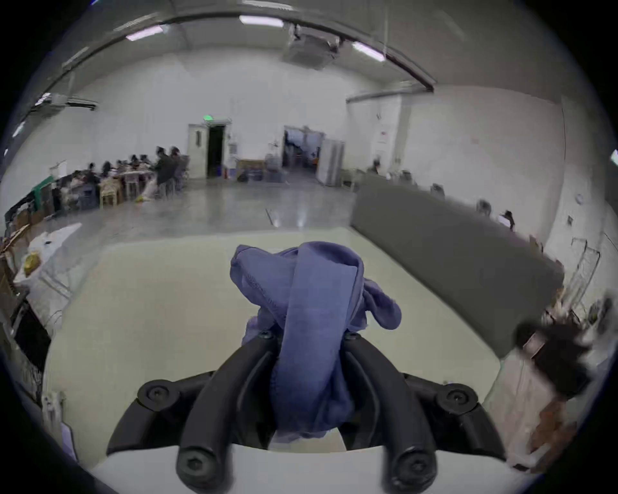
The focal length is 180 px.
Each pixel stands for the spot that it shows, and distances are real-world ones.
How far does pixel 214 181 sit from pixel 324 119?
4.908m

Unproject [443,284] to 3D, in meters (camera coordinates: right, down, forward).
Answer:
(0.713, 0.193, 0.788)

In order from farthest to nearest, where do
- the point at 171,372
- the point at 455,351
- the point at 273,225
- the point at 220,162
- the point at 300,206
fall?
the point at 220,162 > the point at 300,206 > the point at 273,225 > the point at 455,351 > the point at 171,372

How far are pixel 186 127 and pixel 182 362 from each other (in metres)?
7.294

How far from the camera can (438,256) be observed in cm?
81.4

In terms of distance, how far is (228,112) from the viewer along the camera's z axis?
4.872 metres

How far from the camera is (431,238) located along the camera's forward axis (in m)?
0.847

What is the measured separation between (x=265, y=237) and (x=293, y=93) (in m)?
7.082

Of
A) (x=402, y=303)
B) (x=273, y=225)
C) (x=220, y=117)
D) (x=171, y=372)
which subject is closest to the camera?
(x=171, y=372)

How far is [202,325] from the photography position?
0.536 m

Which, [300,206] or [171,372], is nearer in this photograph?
[171,372]

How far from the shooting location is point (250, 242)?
1106mm

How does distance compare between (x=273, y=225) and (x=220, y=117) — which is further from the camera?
(x=220, y=117)

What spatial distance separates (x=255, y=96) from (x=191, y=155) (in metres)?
3.154

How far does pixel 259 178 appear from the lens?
596.0cm

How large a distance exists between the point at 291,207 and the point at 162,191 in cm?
335.9

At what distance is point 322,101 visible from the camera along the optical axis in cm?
576.5

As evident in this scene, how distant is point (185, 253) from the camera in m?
0.894

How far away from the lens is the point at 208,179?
578.1 centimetres

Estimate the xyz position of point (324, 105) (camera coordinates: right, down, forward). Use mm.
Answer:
(610, -5738, 5893)

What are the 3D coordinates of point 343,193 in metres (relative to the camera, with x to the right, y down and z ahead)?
(1.159, -1.823, 5.847)

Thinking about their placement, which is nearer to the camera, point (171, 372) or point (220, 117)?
point (171, 372)

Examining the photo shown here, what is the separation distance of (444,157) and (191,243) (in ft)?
25.446
